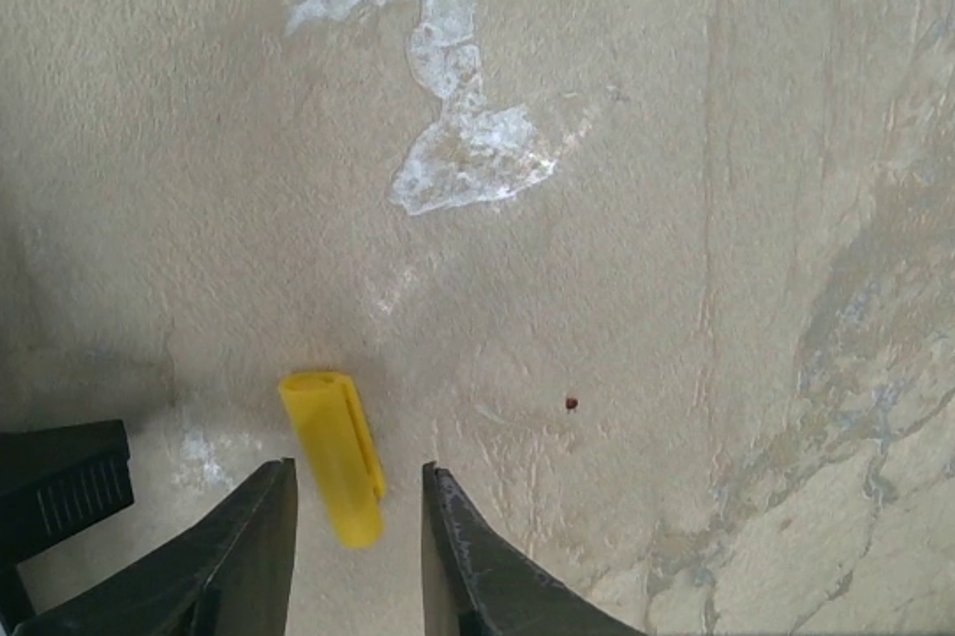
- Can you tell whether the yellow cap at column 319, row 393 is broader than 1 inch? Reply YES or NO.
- NO.
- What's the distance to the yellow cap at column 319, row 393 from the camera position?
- 6.0 inches.
